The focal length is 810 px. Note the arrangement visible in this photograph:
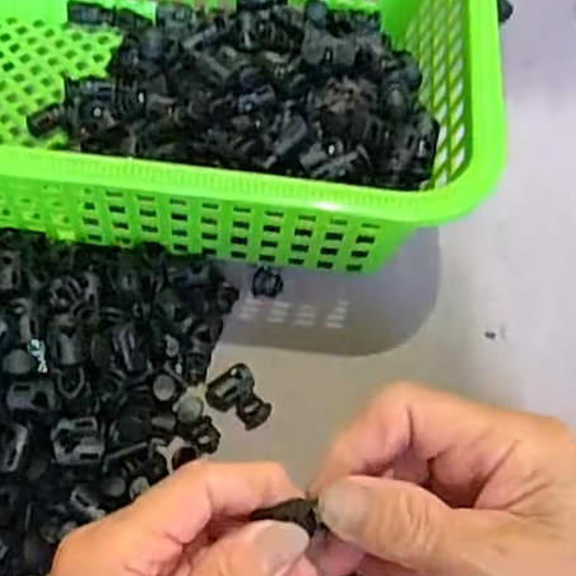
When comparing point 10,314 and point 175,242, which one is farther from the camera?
point 175,242

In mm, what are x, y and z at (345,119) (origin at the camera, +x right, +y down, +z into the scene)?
(23, -70, 363)

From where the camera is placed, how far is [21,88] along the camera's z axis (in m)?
0.444

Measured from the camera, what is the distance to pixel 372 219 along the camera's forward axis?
1.105 ft

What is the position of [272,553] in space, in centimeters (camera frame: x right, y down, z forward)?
(-0.5, 8.1, 24.0)

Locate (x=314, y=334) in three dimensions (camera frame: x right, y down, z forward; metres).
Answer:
(0.011, 0.022, 0.374)

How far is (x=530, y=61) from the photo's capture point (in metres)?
0.500

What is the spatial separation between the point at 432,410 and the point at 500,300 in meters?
0.148

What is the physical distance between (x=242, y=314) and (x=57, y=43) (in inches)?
7.92

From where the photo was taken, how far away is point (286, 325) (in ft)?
1.232

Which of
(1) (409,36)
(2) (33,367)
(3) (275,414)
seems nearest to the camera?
(2) (33,367)

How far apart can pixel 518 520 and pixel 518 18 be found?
1.195 ft

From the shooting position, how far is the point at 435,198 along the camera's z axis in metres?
0.330

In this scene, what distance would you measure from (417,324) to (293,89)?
12.1 centimetres

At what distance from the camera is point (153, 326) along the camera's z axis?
13.48 inches

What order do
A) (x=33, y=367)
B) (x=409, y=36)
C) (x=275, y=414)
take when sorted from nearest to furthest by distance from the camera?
(x=33, y=367) < (x=275, y=414) < (x=409, y=36)

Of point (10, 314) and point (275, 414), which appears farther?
point (275, 414)

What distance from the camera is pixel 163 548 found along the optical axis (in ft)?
0.764

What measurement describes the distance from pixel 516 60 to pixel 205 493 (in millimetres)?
356

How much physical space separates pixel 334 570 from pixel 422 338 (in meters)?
0.145

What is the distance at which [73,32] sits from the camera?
1.543 feet

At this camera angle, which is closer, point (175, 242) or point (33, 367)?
point (33, 367)

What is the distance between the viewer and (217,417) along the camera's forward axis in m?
0.343
